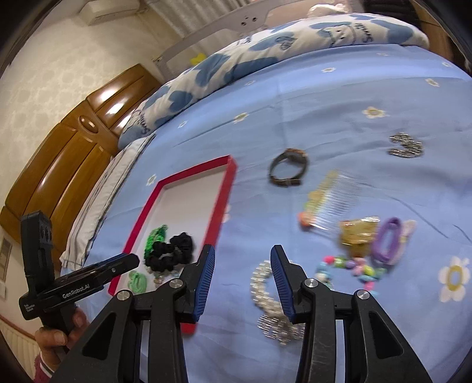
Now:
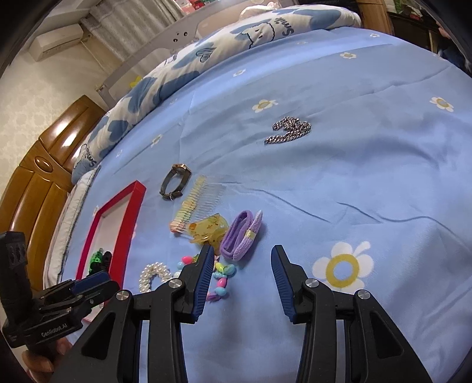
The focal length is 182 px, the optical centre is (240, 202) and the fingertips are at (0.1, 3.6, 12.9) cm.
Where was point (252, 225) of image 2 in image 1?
[405, 233]
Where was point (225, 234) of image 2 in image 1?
[375, 237]
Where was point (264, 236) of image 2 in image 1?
[407, 244]
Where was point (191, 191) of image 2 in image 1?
[321, 183]
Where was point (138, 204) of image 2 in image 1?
[230, 184]
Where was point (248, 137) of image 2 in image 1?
[369, 142]
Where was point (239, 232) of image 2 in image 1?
[393, 238]
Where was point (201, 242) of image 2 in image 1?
[356, 243]
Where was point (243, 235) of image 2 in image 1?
[398, 241]
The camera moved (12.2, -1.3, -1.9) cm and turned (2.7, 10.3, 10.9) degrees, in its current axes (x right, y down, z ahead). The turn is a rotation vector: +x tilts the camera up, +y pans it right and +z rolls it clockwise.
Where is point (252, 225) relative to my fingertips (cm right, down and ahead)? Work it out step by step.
Same point in image 1: (405, 233)
Lens distortion: too large to triangulate
Estimated depth ≈ 15.6 cm
Right of the camera = (x − centre x) × depth / focal length = (252 − 240) × 15.6 / 182 = 1.0 cm
Down from the camera = (y − centre y) × depth / focal length = (225 − 202) × 15.6 / 182 = 2.0 cm
Offset = (right, down, depth) − fingertips = (1.0, 2.0, 15.6) − (0.1, 3.6, 12.9) = (0.9, -1.6, 2.7) cm
Between the fingers? no
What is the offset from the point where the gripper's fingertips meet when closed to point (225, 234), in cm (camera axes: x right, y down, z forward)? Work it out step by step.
Same point in image 1: (375, 237)
Lens distortion: too large to triangulate
Estimated depth ≈ 16.8 cm
Right of the camera = (x − centre x) × depth / focal length = (225 − 240) × 16.8 / 182 = -1.4 cm
Down from the camera = (y − centre y) × depth / focal length = (234 − 202) × 16.8 / 182 = 3.0 cm
Offset = (right, down, depth) − fingertips = (-1.4, 3.0, 16.8) − (0.1, 3.6, 12.9) = (-1.5, -0.6, 3.9) cm
Between the fingers? no
